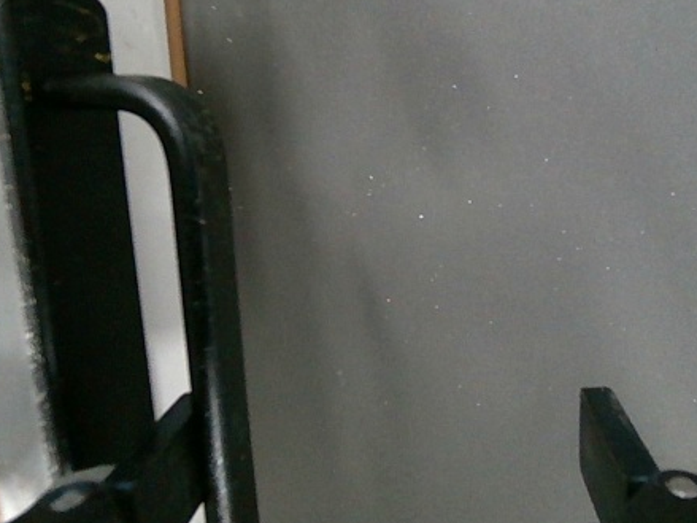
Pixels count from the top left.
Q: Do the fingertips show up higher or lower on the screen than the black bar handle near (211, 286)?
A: lower
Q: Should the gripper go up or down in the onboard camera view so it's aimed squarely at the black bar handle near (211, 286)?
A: up
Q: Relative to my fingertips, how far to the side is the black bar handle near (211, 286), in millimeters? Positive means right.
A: -37
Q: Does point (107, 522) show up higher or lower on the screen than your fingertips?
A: lower
